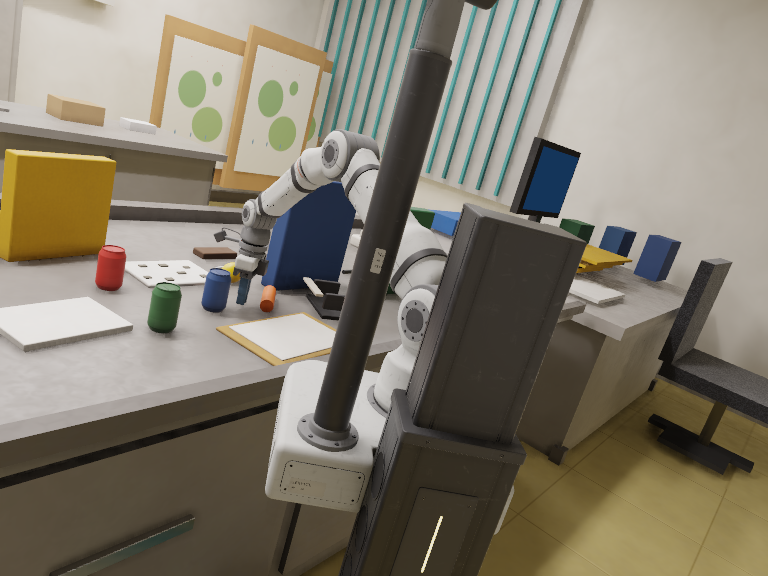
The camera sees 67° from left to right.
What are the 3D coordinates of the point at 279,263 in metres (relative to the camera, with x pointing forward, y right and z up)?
(1.644, -0.299, 0.070)

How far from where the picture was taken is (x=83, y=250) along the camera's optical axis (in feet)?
5.010

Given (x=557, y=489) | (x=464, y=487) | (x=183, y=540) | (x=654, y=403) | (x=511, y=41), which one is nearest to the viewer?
(x=464, y=487)

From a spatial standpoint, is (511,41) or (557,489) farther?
(511,41)

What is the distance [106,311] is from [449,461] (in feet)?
2.825

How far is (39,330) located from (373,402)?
64.7 centimetres

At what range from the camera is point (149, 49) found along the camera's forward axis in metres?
5.223

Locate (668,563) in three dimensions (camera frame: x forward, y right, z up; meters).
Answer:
(2.269, 1.122, -1.087)

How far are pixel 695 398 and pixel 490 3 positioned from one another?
4371mm

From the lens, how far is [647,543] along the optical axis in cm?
235.9

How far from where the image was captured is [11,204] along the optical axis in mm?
1325

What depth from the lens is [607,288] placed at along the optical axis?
312.9cm

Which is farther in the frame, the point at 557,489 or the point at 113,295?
the point at 557,489

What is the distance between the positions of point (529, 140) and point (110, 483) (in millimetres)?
4603

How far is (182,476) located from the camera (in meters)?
1.153

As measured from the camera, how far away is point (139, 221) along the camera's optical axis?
1982mm

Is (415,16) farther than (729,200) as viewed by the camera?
Yes

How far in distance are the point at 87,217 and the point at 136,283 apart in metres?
0.233

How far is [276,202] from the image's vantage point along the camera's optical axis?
4.286ft

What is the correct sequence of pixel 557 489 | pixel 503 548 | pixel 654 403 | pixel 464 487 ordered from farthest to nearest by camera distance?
pixel 654 403 > pixel 557 489 > pixel 503 548 > pixel 464 487

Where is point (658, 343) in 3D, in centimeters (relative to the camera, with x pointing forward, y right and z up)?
(379.0, 180.9, -36.6)

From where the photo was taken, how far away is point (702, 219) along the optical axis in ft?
14.059

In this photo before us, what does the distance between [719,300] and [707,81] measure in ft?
5.280
